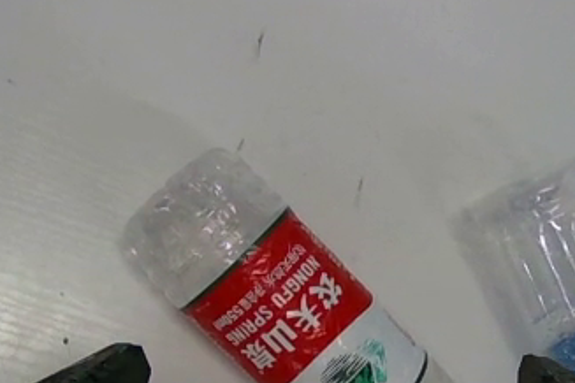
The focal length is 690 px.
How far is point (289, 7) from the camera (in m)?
0.345
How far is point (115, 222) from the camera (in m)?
0.300
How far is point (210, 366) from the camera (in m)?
0.309
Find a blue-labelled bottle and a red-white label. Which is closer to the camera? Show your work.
Blue-labelled bottle: at (556, 273), depth ≈ 35.0 cm
Red-white label: at (282, 304), depth ≈ 26.2 cm
Compare the depths: 26.2 < 35.0
Closer: red-white label
